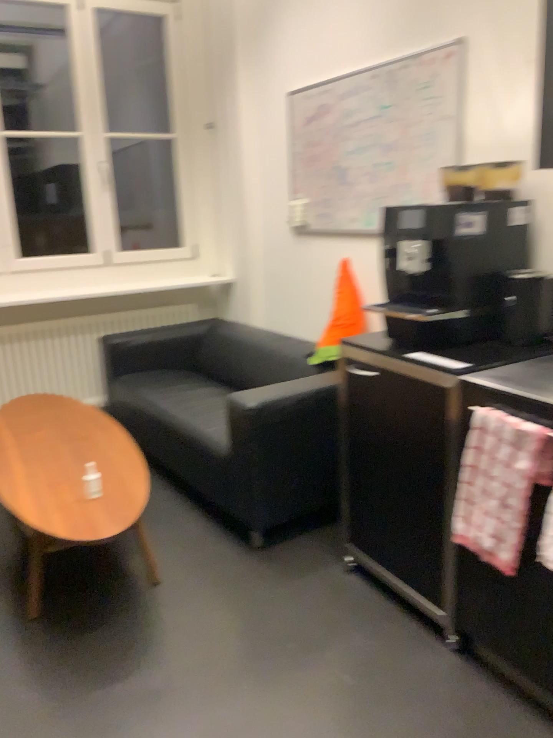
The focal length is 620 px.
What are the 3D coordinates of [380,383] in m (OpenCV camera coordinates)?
(0.35, 0.08, 2.06)

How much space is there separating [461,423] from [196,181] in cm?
293

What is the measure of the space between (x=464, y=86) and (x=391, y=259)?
0.82 metres

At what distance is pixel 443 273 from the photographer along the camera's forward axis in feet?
6.57

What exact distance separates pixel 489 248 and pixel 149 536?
5.84ft

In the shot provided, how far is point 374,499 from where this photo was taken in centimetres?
216

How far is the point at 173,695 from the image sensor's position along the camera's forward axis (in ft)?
5.86

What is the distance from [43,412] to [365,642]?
1.88 meters

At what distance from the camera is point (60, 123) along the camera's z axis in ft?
12.6

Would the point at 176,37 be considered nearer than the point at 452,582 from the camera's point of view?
No

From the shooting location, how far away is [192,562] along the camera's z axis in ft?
8.06

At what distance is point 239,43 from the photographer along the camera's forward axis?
3.43 meters

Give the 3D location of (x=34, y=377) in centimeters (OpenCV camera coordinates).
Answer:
(-146, 10, 374)

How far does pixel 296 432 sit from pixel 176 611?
2.50 ft

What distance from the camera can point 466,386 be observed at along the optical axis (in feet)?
5.73

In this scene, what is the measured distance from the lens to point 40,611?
218cm

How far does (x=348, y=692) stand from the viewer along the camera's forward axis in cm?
177

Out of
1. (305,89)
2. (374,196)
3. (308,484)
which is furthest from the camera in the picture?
(305,89)

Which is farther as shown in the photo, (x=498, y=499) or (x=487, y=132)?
(x=487, y=132)

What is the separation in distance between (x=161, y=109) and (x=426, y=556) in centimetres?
334

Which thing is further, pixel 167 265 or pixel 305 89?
pixel 167 265

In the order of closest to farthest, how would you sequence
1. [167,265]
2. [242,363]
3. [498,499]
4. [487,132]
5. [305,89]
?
1. [498,499]
2. [487,132]
3. [305,89]
4. [242,363]
5. [167,265]

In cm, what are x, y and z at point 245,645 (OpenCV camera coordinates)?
(-10, 91, 198)
